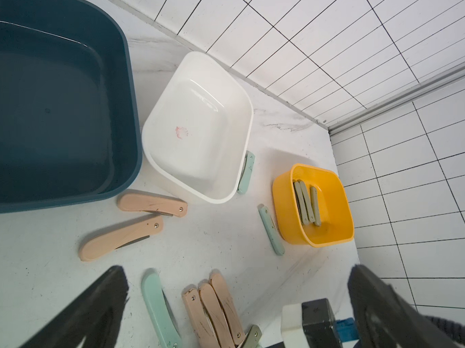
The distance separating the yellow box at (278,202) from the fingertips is 408 mm.
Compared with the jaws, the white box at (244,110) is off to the right.
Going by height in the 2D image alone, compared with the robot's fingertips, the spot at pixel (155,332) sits lower.
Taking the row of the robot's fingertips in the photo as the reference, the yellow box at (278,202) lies above it.
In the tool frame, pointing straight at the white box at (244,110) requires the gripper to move down.
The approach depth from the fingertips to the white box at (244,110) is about 383 mm.
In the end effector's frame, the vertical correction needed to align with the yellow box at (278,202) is 231 mm down.
